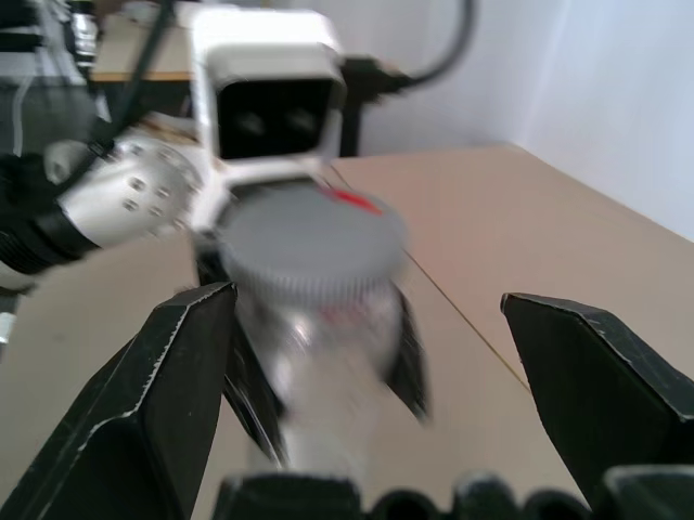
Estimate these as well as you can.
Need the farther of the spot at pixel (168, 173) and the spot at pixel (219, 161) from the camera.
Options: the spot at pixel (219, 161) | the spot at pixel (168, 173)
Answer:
the spot at pixel (168, 173)
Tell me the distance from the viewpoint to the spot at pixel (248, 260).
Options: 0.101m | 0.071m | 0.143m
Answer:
0.101m
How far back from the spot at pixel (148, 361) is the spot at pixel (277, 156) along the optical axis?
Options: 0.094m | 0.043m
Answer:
0.094m
